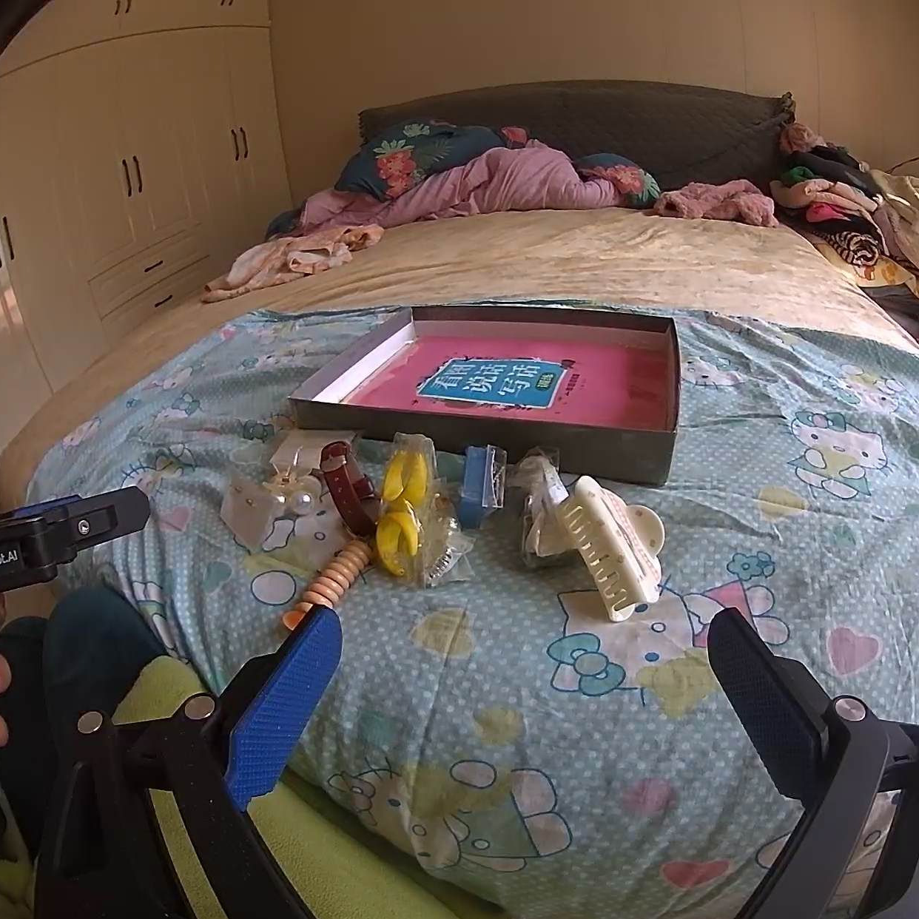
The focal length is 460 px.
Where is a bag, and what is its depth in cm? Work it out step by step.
Pixel: (482, 485)
Edge pixels: (476, 527), (489, 445)
Size in pixels = √((489 - 476)² + (527 - 445)²) = 83 px
Actual size ≈ 5.1 cm
Depth = focal length · actual size / size in pixels = 460 · 5.1 / 83 = 28.3 cm
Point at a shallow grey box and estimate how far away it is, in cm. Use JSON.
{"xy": [502, 437], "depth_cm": 29.7}
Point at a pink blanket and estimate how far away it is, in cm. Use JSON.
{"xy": [499, 181], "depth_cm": 132.7}
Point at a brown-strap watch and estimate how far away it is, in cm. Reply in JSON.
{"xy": [348, 485], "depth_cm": 24.1}
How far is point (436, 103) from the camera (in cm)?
165.8
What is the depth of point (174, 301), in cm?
172.6
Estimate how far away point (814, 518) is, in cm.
25.5
